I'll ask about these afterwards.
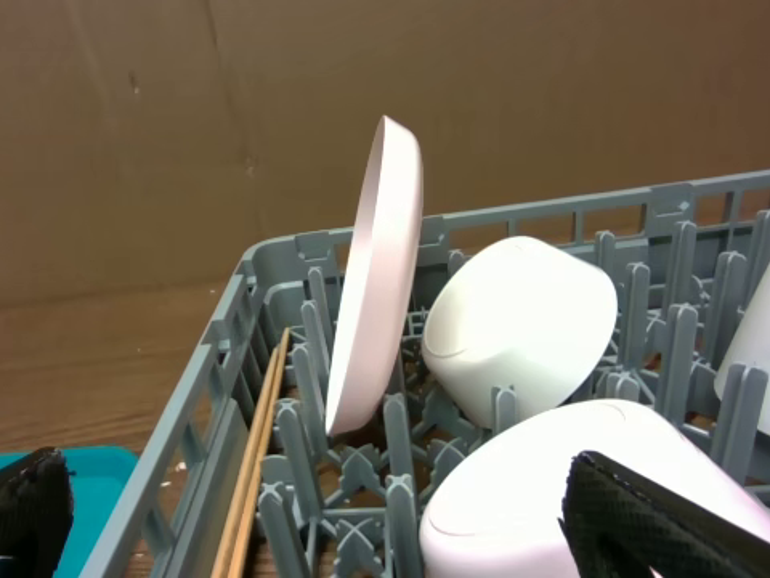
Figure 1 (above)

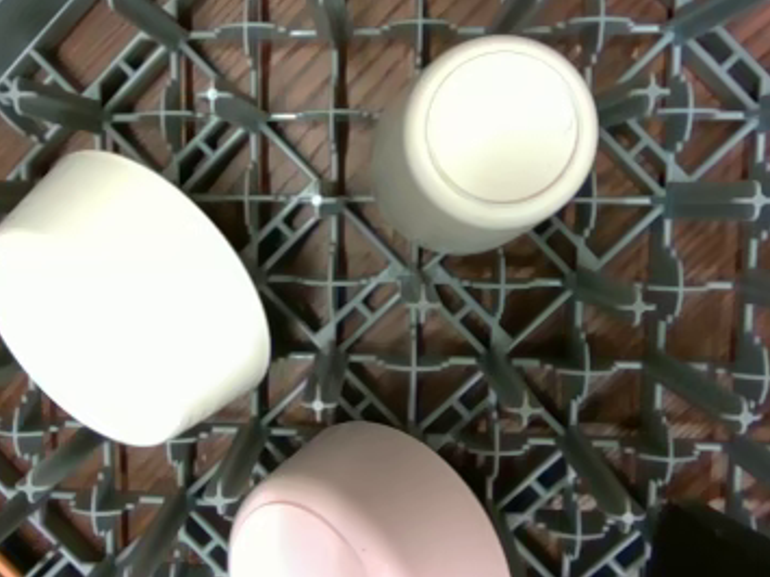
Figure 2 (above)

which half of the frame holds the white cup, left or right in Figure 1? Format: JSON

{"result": "right"}

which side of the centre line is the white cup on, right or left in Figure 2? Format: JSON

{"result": "left"}

